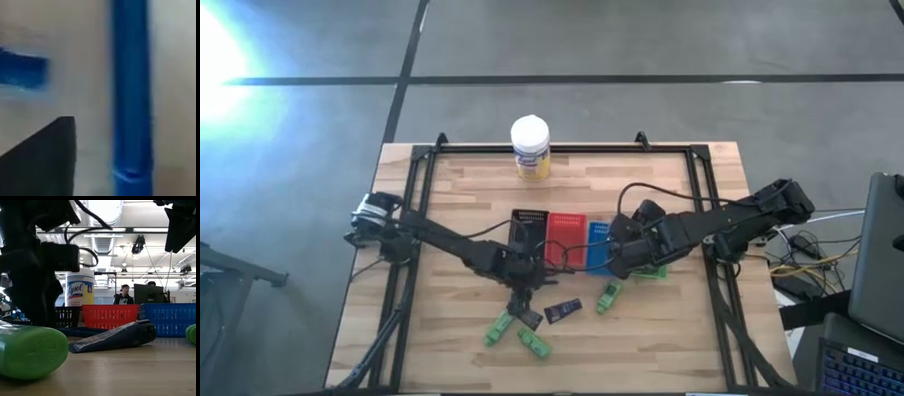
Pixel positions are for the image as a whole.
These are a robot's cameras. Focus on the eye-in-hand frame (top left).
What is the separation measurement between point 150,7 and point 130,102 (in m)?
0.026

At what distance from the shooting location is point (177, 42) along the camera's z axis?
4.49 inches

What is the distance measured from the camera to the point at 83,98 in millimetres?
115

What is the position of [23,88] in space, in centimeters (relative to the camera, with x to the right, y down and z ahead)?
(-1.9, -0.3, 11.2)

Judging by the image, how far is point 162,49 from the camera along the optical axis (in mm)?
114

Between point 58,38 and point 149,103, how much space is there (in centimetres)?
2.9

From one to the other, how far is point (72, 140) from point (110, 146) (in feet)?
0.056

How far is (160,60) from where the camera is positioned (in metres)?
0.114

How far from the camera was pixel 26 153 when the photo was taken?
3.37 inches

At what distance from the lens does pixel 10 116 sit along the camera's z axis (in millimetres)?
115

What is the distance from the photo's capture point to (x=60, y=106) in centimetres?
11.5

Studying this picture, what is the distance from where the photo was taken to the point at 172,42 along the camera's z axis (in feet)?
0.374

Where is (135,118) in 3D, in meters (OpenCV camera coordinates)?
(0.010, 0.005, 0.109)

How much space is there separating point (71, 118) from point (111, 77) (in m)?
0.015
